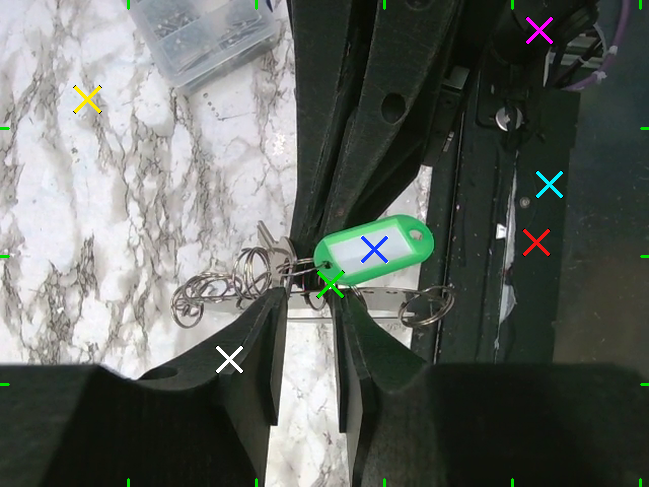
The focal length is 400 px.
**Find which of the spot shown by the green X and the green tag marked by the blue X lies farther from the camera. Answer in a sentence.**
Between the spot shown by the green X and the green tag marked by the blue X, the object deeper in the scene is the spot shown by the green X.

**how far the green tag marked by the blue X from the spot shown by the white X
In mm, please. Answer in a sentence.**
The actual distance between the green tag marked by the blue X and the spot shown by the white X is close to 74 millimetres.

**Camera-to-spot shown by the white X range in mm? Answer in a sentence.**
Measured from the camera, the spot shown by the white X is 81 millimetres away.

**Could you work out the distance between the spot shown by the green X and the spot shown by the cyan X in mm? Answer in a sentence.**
In the real scene, the spot shown by the green X and the spot shown by the cyan X are separated by 389 millimetres, point to point.

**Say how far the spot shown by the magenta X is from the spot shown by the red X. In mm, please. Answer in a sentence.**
Going straight from the spot shown by the magenta X to the spot shown by the red X covers 214 millimetres.

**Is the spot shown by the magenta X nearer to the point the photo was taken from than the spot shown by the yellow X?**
Yes.

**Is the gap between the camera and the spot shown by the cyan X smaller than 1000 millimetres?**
Yes.

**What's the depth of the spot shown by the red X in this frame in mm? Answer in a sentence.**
From where the picture was taken, the spot shown by the red X is about 444 millimetres away.

